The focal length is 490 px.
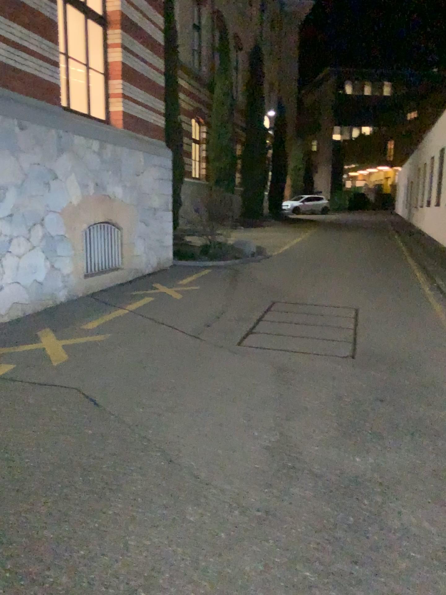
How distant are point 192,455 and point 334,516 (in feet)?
2.95

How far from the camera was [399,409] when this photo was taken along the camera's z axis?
360 centimetres

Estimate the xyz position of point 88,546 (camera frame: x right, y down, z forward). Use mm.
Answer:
(-587, 1119, 2160)

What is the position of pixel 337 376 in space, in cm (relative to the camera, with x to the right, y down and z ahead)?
(98, 73, 422)

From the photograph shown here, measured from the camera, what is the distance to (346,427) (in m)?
3.31

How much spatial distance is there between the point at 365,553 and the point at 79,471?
1.53 m

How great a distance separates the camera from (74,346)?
4.87m

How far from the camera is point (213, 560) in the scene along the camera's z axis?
211 centimetres

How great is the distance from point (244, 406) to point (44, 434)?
1.38m

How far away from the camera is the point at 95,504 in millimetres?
2439

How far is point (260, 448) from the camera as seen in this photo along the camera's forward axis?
3021 millimetres

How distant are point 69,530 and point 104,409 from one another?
50.1 inches

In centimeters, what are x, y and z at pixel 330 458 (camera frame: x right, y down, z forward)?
(64, 99, 293)

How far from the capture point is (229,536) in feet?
7.36

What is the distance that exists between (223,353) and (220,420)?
4.66ft

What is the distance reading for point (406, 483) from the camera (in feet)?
8.83

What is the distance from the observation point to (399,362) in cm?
452
